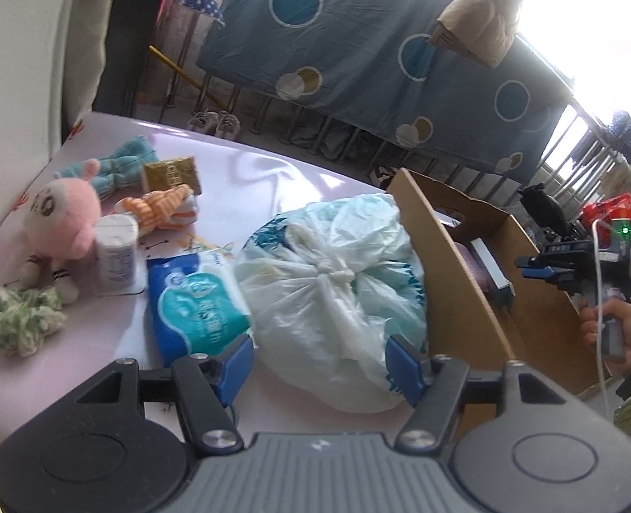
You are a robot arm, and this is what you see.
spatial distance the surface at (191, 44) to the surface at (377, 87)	862 mm
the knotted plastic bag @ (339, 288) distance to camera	299 mm
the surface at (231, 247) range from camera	402 mm
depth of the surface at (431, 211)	400 mm
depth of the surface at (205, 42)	1139 mm
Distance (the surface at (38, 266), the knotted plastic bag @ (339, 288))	311 mm
